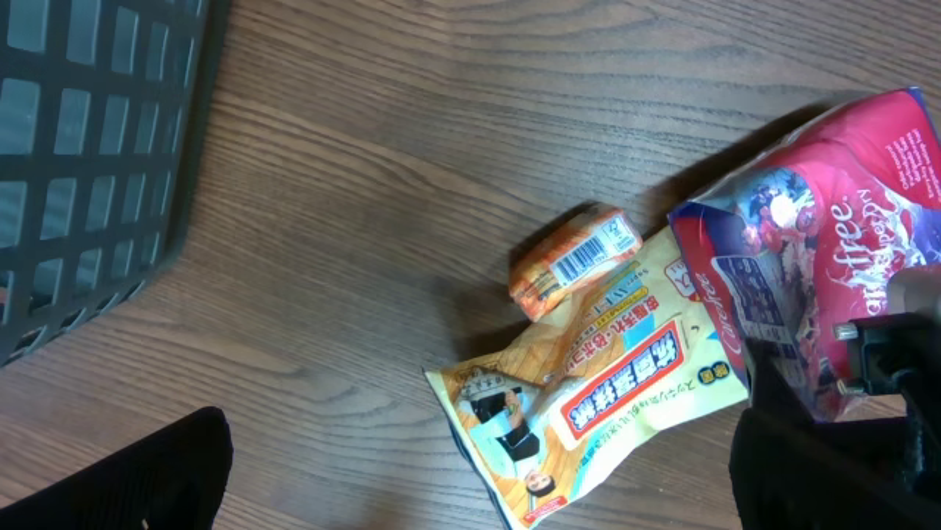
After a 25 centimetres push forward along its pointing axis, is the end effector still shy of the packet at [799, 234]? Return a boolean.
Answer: false
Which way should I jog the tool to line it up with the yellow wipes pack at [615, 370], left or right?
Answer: right
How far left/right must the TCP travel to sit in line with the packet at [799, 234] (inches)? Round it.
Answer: right by 6
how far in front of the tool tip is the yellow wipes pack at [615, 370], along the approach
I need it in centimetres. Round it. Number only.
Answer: 15
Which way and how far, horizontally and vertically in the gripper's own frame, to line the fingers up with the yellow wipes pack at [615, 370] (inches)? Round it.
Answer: right by 3, down by 4
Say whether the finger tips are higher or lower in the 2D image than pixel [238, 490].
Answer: higher
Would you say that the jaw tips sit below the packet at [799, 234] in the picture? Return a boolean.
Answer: true
